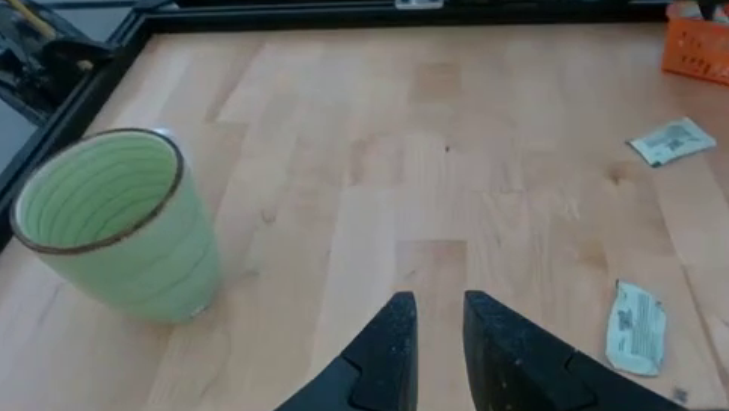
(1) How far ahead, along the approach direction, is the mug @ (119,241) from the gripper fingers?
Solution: Estimated 11.7 cm.
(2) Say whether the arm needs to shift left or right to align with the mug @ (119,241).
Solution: Left!
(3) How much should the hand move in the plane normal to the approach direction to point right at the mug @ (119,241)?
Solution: Shift 13.9 cm to the left and 3.3 cm down.
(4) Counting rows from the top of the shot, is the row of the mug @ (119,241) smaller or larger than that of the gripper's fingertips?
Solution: The row number is smaller for the mug @ (119,241).
